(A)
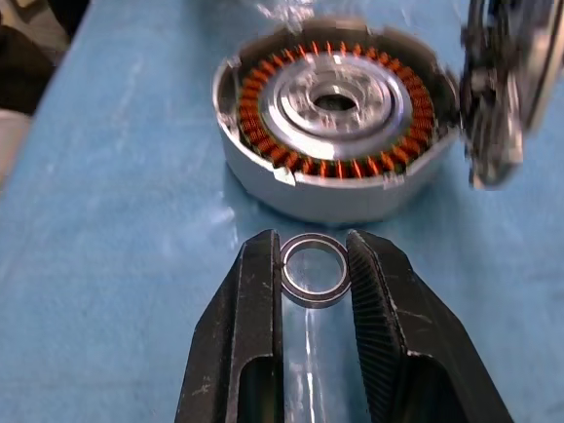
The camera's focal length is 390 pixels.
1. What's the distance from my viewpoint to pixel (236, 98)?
Maybe 15.1 cm.
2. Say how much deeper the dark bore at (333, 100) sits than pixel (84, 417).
Roughly 3.8 cm.
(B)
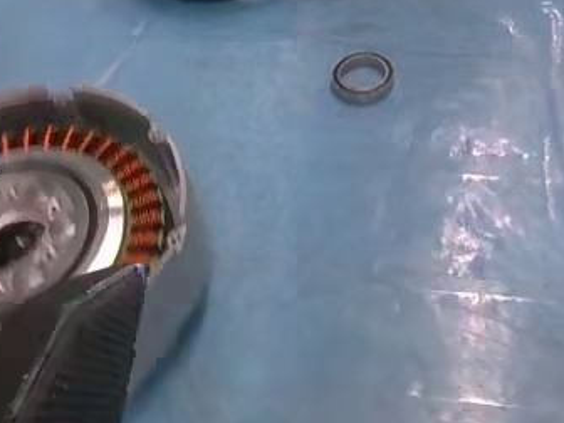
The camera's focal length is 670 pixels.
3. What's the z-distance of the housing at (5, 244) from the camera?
Close to 16.5 cm.
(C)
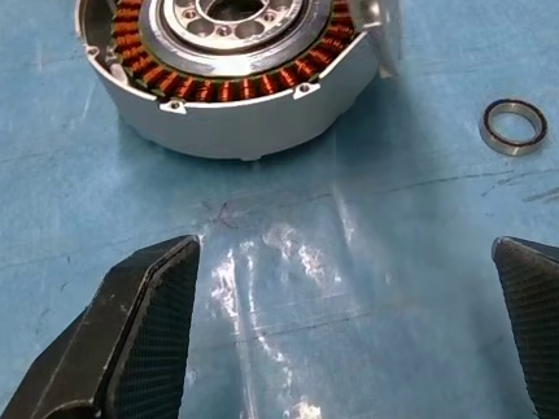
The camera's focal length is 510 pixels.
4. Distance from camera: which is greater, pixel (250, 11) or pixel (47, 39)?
Pixel (47, 39) lies farther out.
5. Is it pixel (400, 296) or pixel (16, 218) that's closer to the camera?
Looks like pixel (400, 296).
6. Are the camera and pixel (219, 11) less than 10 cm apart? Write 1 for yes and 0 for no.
0
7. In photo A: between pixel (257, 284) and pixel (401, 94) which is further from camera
Pixel (401, 94) sits farther back.
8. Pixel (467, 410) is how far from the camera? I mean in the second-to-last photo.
Estimated at 15.1 cm.
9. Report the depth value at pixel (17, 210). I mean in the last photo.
16.1 cm from the camera.
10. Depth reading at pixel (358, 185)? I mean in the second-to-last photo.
Close to 19.1 cm.
